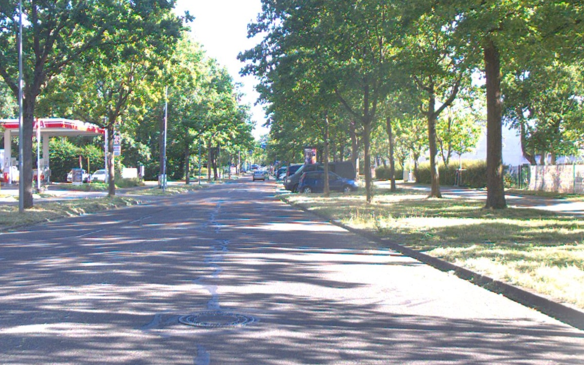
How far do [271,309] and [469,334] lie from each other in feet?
7.14

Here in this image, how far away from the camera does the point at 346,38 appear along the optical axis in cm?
3107

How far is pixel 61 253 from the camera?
52.0 feet

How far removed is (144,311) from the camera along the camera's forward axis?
888 cm

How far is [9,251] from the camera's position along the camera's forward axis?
16897 millimetres

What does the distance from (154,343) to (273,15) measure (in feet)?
91.4

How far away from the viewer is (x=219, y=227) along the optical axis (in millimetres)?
21570

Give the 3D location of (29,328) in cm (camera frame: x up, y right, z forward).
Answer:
(-136, -255, 793)

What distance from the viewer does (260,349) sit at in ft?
23.3

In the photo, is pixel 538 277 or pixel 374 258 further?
pixel 374 258

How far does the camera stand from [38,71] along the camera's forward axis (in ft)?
103

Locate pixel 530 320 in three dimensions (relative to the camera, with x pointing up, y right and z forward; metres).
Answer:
(-1.39, 2.51, 8.88)

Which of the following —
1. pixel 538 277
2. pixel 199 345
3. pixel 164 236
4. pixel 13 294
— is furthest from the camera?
pixel 164 236

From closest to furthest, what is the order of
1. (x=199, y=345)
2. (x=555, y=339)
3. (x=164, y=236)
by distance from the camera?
1. (x=199, y=345)
2. (x=555, y=339)
3. (x=164, y=236)

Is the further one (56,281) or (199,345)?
(56,281)

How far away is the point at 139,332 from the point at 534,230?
13192 mm

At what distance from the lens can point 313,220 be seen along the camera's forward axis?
25.5 m

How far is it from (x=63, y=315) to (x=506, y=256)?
7544 millimetres

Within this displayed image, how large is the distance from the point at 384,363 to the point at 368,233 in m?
13.3

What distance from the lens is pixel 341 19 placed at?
30.3 metres

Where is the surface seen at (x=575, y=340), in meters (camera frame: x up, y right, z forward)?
(-1.40, 2.62, 7.82)

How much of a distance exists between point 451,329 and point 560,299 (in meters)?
2.07
